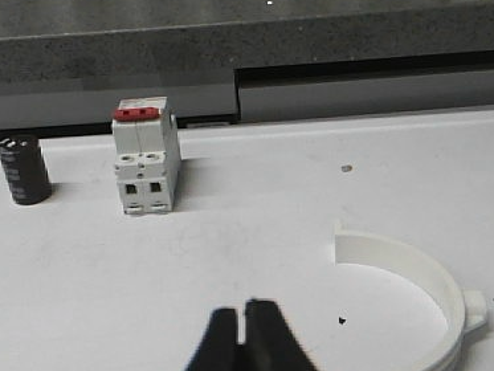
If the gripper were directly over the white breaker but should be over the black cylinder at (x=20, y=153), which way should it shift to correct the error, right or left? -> left
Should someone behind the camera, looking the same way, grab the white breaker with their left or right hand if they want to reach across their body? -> right
